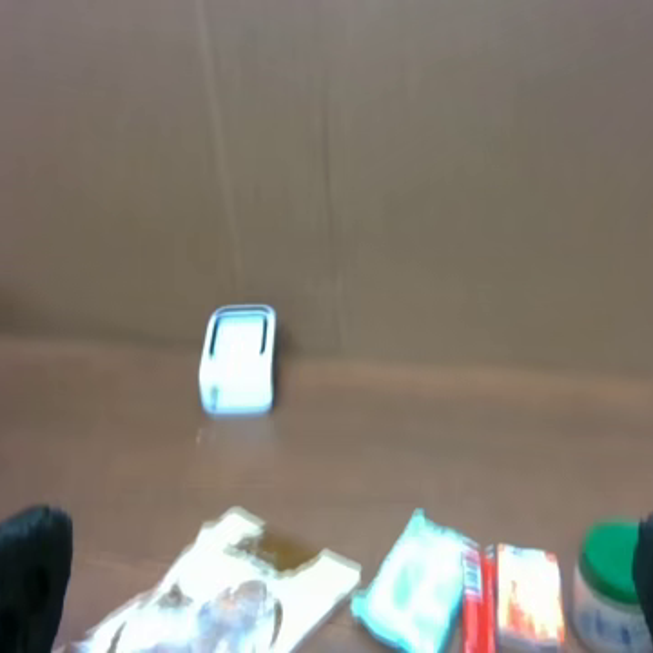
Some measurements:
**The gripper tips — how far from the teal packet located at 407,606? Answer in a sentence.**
Measured at the fingertips, my distance to the teal packet located at 407,606 is 16.9 in.

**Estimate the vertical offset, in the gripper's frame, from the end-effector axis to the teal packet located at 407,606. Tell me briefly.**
The gripper should go 13.1 in down.

